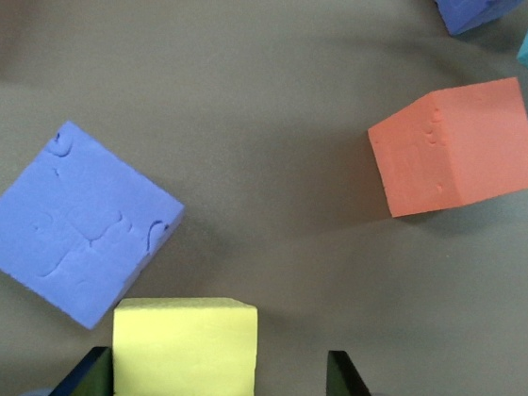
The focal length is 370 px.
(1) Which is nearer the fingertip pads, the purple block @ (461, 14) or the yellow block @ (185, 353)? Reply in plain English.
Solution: The yellow block, it's closer.
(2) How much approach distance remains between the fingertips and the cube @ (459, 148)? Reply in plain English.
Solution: The cube @ (459, 148): 3.2 centimeters.
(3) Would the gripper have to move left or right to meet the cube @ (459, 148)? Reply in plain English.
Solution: Right, as far as I can tell.
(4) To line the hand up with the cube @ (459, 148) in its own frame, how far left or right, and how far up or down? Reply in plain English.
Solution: Go 12.2 centimeters to the right and 10.2 centimeters up.
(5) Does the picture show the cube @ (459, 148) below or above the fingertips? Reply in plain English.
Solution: The cube @ (459, 148) appears above the fingertips in the picture.
